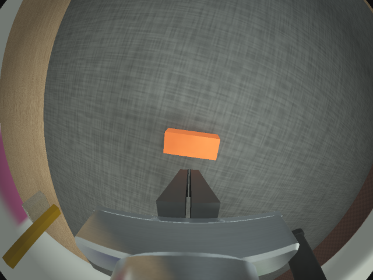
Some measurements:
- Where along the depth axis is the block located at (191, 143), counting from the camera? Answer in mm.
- 193 millimetres
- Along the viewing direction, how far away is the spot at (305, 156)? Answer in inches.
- 8.2 inches
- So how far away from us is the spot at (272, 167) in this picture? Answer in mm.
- 220 millimetres
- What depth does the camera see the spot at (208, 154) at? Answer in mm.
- 195 millimetres
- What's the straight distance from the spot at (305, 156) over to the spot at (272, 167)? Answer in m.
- 0.081 metres
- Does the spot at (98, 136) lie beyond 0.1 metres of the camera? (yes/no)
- Yes
